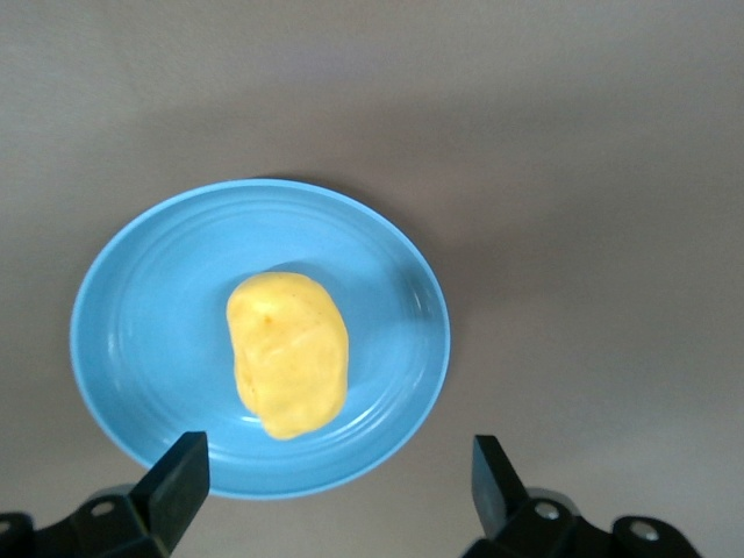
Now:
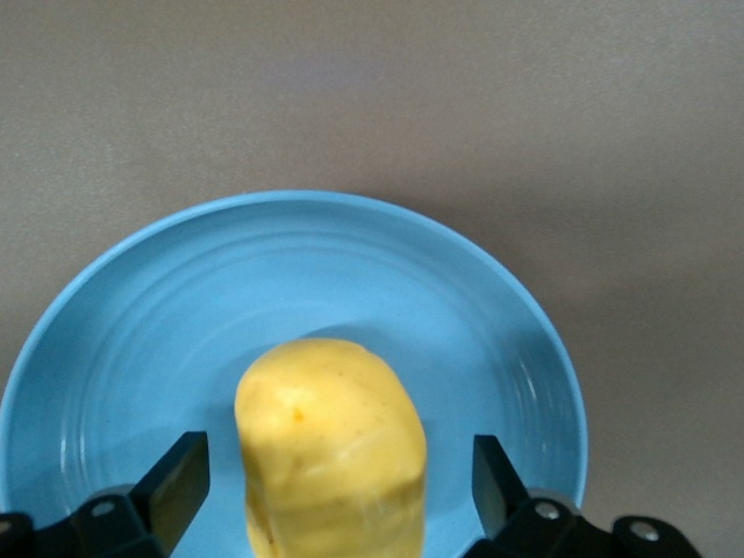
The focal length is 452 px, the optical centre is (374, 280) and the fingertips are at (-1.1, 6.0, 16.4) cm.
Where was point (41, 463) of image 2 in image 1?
[95, 347]
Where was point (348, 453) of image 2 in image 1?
[298, 341]
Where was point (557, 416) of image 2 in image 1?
[432, 317]
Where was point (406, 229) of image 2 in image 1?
[337, 202]
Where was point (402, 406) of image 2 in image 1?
[332, 314]
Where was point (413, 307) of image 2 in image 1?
[343, 249]
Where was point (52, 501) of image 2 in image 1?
[105, 374]
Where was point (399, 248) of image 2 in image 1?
[333, 212]
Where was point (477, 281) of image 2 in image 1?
[382, 234]
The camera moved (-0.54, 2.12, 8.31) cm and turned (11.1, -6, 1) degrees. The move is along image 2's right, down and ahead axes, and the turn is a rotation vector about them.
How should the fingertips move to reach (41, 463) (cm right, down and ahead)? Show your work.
In image 1: (95, 347)
Lens distortion: small
With the camera's turn undone = (95, 347) rotated by (-11.1, 6, -1) degrees = (147, 438)
Disparity in x = 147 - 41 = 106 px
Pixels from centre = 147 - 374 = -227 px
Depth = (focal length * move right - pixels from centre * move ahead) / disparity = (452 * (-0.54) - (-227) * 8.31) / 106 = (-244.08 - (-1886.37)) / 106 = 1642.29 / 106 = 15.5 cm
Right of the camera: about -11.6 cm
Down from the camera: about 6.4 cm
Offset = (right, down, depth) - fingertips = (-11.6, 6.4, 15.5) - (-1.1, 6.0, 16.4) = (-10.5, 0.4, -0.9) cm
Between the fingers? no
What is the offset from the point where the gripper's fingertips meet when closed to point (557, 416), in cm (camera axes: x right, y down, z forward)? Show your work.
In image 1: (432, 317)
Lens distortion: small
With the camera's turn undone = (432, 317) rotated by (-11.1, 6, -1) degrees = (486, 408)
Disparity in x = 486 - 557 = -71 px
Pixels from centre = 486 - 374 = 112 px
Depth = (focal length * move right - pixels from centre * move ahead) / disparity = (452 * (-0.54) - 112 * 8.31) / (-71) = (-244.08 - 930.72) / (-71) = -1174.8 / (-71) = 16.5 cm
Right of the camera = (x - centre x) * depth / focal length = (557 - 374) * 16.5 / 452 = 6.7 cm
Down from the camera = (y - centre y) * depth / focal length = (416 - 280) * 16.5 / 452 = 5.0 cm
Offset = (right, down, depth) - fingertips = (6.7, 5.0, 16.5) - (-1.1, 6.0, 16.4) = (7.8, -1.0, 0.1) cm
Between the fingers? no
